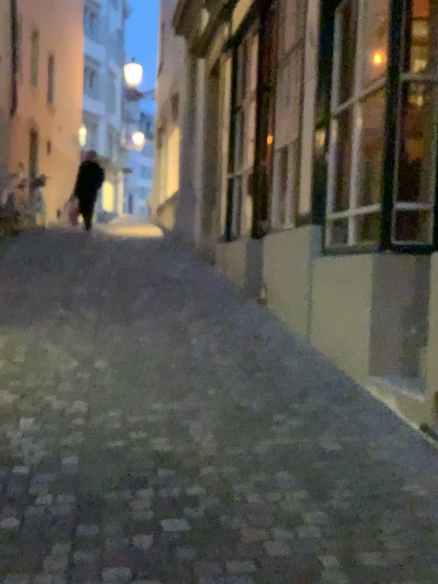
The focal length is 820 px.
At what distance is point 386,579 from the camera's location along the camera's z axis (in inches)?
98.8

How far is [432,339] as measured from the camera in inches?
151

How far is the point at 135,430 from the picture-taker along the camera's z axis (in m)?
3.75

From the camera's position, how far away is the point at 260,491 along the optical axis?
3.12 meters

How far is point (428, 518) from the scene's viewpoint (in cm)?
295

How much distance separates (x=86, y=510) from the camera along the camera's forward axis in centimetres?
293

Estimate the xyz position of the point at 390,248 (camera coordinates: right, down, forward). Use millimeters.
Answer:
(1035, -265, 4939)

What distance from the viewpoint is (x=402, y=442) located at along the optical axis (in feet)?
12.3

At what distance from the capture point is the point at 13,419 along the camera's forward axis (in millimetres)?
3806

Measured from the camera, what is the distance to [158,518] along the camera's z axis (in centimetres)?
291
